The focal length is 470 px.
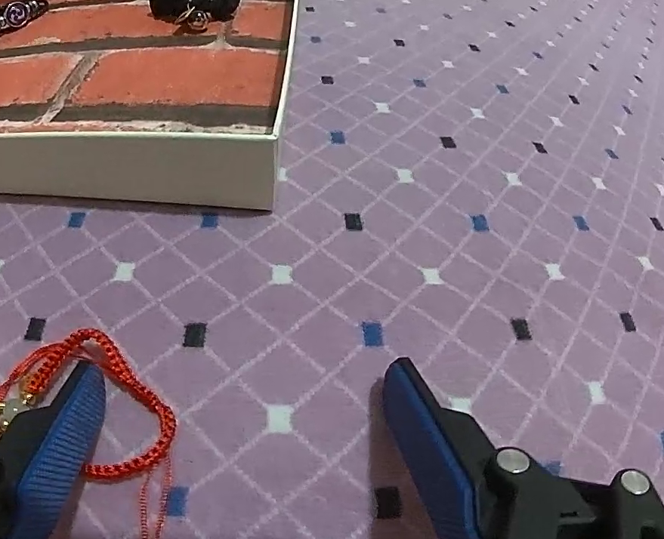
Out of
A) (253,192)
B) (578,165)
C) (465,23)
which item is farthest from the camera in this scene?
(465,23)

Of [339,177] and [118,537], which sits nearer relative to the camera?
[118,537]

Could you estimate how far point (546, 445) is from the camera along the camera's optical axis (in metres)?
0.126

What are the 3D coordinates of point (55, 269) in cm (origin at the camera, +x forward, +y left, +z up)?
(14.3, 9.6, -0.1)

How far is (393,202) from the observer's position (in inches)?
7.18

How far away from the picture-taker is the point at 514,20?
0.326m

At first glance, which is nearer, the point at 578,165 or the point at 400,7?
the point at 578,165

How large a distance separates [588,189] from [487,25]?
17.9 cm

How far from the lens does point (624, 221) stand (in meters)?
0.192

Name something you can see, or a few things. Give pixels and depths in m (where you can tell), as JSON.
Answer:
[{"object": "red cord bracelet", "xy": [118, 394]}, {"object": "tray", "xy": [29, 179], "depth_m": 0.154}]

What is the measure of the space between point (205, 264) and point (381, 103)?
0.422 feet

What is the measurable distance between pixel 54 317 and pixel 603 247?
0.217 metres

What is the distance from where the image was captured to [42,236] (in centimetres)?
15.2

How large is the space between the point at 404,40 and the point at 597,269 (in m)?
0.188

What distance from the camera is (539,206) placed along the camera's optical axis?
0.191 metres

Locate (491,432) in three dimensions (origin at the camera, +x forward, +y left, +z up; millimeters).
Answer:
(127, -49, -47)

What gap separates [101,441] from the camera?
111 millimetres

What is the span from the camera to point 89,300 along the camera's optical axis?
138 mm
